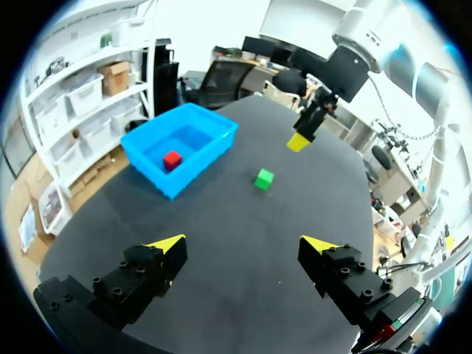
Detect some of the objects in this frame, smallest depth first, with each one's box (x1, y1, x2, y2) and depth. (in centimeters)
- red cube: [163, 151, 182, 172]; 29.1 cm
- green cube: [254, 169, 274, 190]; 33.0 cm
- blue plastic bin: [121, 103, 238, 200]; 40.8 cm
- clear plastic storage box: [105, 98, 142, 134]; 107.8 cm
- black office chair: [179, 60, 254, 109]; 116.2 cm
- white chair: [263, 80, 304, 113]; 152.5 cm
- black computer monitor: [271, 46, 292, 66]; 203.8 cm

